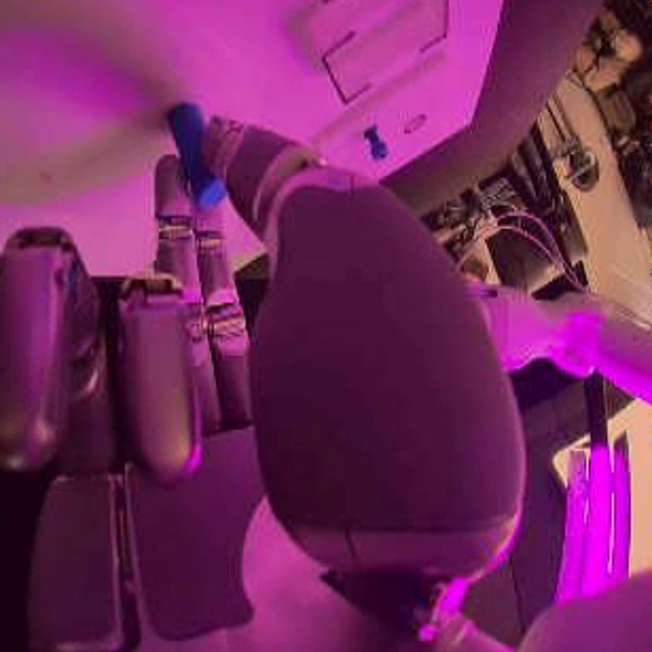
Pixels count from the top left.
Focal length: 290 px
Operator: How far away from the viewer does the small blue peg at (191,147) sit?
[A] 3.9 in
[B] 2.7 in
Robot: [A] 3.9 in
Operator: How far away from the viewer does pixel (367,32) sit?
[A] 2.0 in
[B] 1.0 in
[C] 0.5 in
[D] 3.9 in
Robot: [D] 3.9 in
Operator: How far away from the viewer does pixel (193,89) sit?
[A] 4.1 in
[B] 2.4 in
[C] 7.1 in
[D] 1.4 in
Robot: [A] 4.1 in
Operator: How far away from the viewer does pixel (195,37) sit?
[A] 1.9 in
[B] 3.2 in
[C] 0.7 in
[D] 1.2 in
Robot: [B] 3.2 in
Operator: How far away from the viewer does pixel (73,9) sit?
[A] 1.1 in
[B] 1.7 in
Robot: [B] 1.7 in
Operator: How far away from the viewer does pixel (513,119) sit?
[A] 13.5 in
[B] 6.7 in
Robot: [A] 13.5 in
